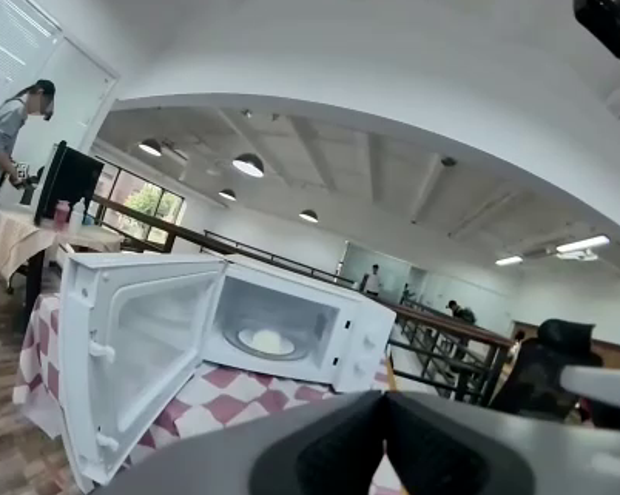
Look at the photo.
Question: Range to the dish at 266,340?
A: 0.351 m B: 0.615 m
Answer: B

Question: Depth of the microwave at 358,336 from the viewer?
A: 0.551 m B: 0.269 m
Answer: A

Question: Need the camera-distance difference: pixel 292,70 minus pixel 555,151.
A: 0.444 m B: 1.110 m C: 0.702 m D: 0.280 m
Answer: C

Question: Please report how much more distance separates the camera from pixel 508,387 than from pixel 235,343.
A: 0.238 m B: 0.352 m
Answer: A

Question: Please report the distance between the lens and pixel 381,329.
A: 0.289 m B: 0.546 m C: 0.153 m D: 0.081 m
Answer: B

